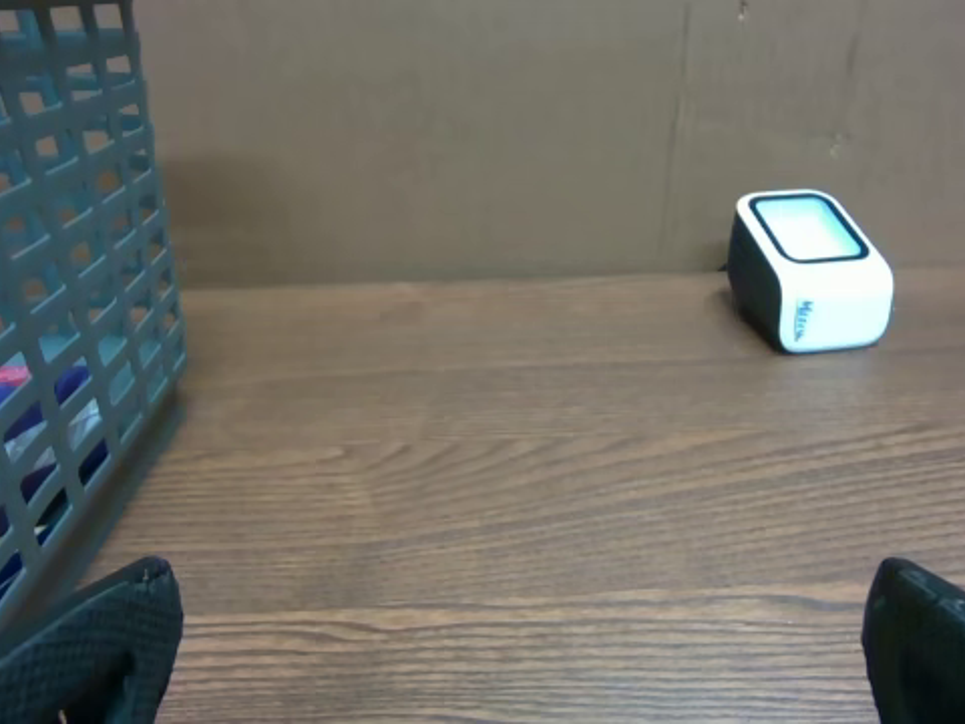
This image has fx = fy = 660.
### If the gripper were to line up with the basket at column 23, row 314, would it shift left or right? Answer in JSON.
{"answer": "left"}

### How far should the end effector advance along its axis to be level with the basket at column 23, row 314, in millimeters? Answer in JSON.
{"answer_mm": 162}

